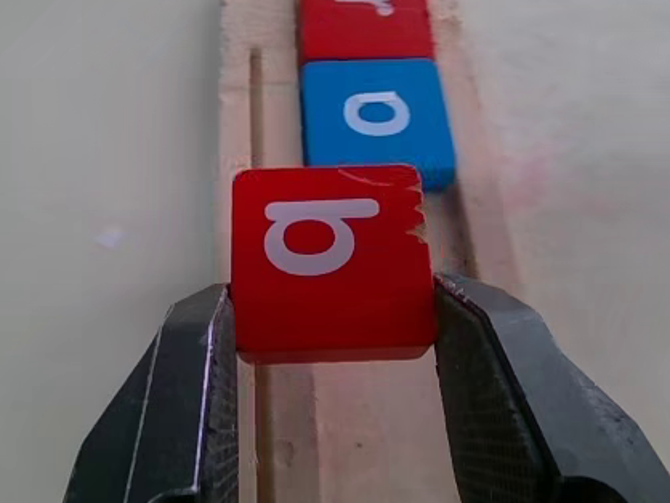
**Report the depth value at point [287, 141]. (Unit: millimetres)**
145

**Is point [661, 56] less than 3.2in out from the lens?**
Nope

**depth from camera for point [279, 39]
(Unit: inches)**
6.3

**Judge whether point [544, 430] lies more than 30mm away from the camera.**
Yep

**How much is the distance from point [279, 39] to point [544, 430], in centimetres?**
12.4

